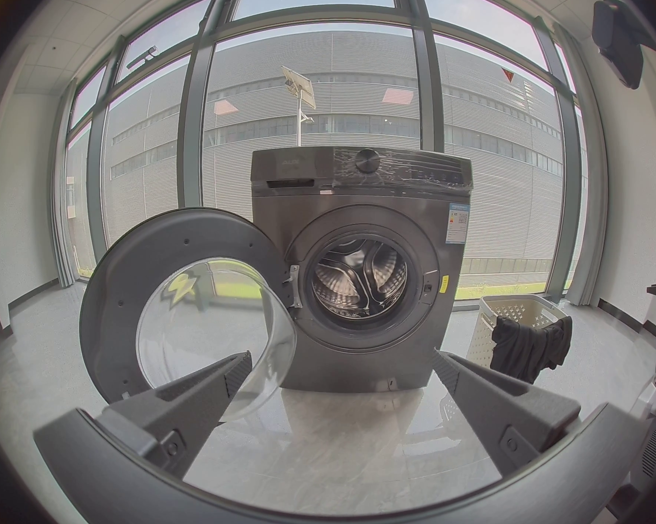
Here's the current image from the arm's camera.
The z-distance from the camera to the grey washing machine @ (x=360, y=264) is 530 millimetres.
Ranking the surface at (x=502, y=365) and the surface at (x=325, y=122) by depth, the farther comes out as the surface at (x=325, y=122).
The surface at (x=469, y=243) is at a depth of 1101 millimetres.
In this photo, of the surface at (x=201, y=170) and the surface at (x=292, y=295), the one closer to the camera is the surface at (x=292, y=295).
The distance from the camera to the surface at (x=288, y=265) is 515 millimetres.
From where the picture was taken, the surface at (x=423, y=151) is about 401 millimetres away.
